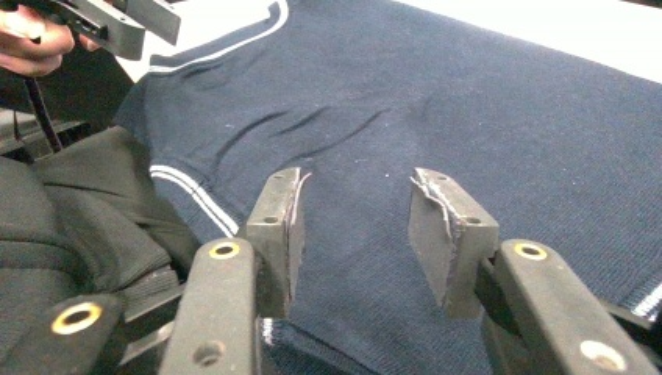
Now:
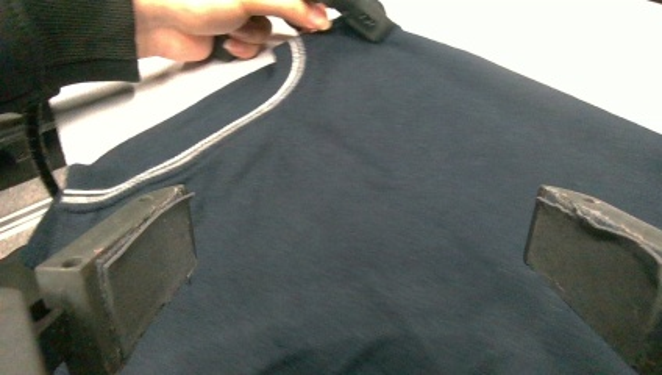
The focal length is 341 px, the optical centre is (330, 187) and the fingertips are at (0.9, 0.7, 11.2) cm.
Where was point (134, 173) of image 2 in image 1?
[187, 61]
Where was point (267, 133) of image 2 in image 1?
[266, 44]
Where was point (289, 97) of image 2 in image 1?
[279, 30]
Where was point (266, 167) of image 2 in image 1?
[265, 59]
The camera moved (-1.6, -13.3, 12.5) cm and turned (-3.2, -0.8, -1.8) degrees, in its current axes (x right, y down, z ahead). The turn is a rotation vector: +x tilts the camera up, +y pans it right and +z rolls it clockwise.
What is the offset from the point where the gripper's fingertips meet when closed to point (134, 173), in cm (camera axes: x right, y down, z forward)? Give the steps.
Same point in image 1: (187, 61)
Lens distortion: small
Corrected for the turn = (187, 61) rotated by (3.2, 0.8, 1.8) degrees = (194, 35)
Parallax in y = 35 - 173 = -138 px
Pixels from centre = 35 - 187 = -152 px
Depth = (focal length · move down - pixels from centre · move ahead) / parallax = (341 · (-13.3) - (-152) · 12.5) / (-138) = (-4535.3 - (-1900)) / (-138) = -2635.3 / (-138) = 19.1 cm
Right of the camera = (x - centre x) · depth / focal length = (134 - 330) · 19.1 / 341 = -11.0 cm
Down from the camera = (y - centre y) · depth / focal length = (173 - 187) · 19.1 / 341 = -0.8 cm
Offset = (right, down, depth) - fingertips = (-11.0, -0.8, 19.1) - (0.9, 0.7, 11.2) = (-11.9, -1.5, 7.9) cm
If I closed now, would that point be between the fingertips? no
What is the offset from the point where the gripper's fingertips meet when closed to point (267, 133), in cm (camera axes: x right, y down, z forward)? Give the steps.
Same point in image 1: (266, 44)
Lens distortion: small
Corrected for the turn = (266, 44) rotated by (3.2, 0.8, 1.8) degrees = (274, 20)
Parallax in y = 20 - 133 = -113 px
Pixels from centre = 20 - 187 = -167 px
Depth = (focal length · move down - pixels from centre · move ahead) / parallax = (341 · (-13.3) - (-167) · 12.5) / (-113) = (-4535.3 - (-2087.5)) / (-113) = -2447.8 / (-113) = 21.7 cm
Right of the camera = (x - centre x) · depth / focal length = (267 - 330) · 21.7 / 341 = -4.0 cm
Down from the camera = (y - centre y) · depth / focal length = (133 - 187) · 21.7 / 341 = -3.4 cm
Offset = (right, down, depth) - fingertips = (-4.0, -3.4, 21.7) - (0.9, 0.7, 11.2) = (-4.9, -4.1, 10.5) cm
If I closed now, would that point be between the fingertips? no
